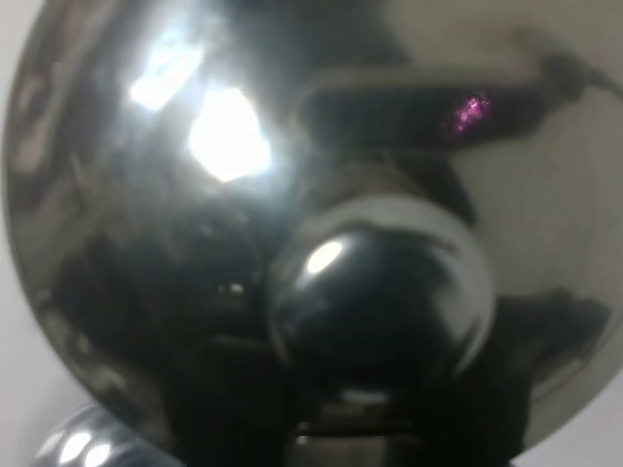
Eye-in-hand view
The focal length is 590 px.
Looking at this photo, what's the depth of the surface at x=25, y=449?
25.9 cm
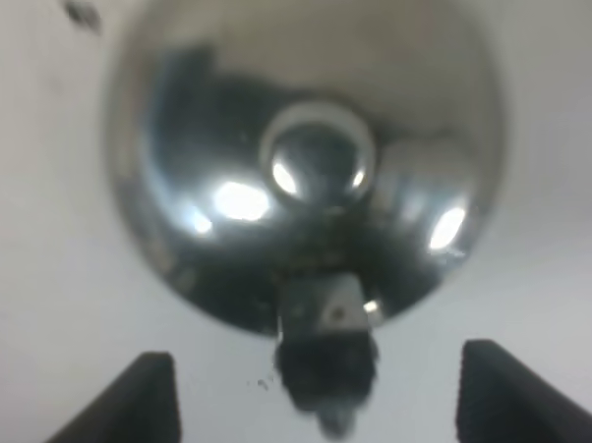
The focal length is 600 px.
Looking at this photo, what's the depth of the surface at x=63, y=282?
20.3 cm
